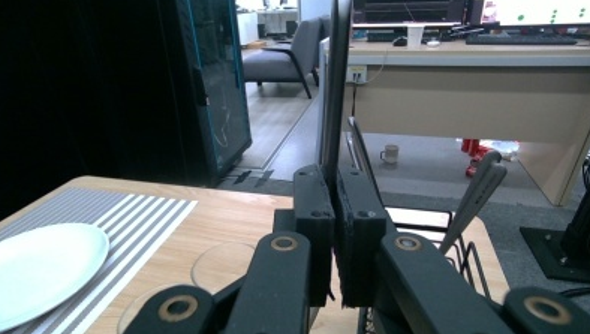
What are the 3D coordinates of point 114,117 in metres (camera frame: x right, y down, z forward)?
(-0.822, -0.225, 1.494)

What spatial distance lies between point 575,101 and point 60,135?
2195 millimetres

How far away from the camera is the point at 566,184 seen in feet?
5.095

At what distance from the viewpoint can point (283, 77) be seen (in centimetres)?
333.3

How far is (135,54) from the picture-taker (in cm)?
137.8

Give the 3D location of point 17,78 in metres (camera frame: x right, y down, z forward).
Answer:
(-1.004, -0.320, 1.190)

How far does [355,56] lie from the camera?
59.57 inches

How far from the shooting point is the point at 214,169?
179.7 centimetres

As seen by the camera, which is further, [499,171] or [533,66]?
[533,66]

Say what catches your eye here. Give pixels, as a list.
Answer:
- thin dark utensil (336, 83)

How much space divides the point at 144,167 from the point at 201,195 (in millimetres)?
1185

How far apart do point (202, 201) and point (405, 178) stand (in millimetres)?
1522

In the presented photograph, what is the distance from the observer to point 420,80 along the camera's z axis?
4.903 ft

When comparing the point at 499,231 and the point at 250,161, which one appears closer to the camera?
the point at 499,231

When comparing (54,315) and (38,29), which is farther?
(38,29)

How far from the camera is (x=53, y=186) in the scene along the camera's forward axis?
1.342m

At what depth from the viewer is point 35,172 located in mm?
1268

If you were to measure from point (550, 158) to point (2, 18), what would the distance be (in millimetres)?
2451
